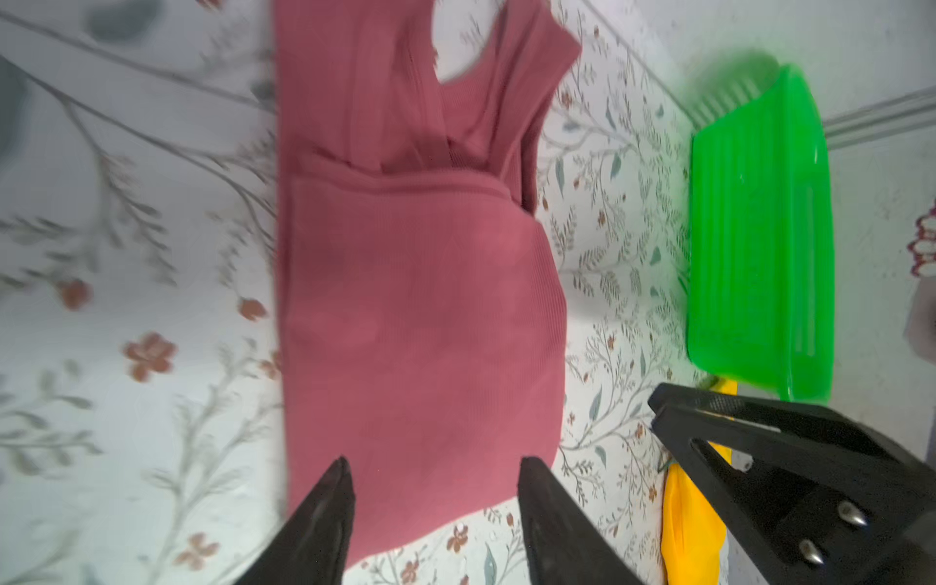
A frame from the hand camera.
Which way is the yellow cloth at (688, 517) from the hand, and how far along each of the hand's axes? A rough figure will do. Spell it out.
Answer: right by twenty-seven centimetres, down by twenty-eight centimetres, forward by fifteen centimetres
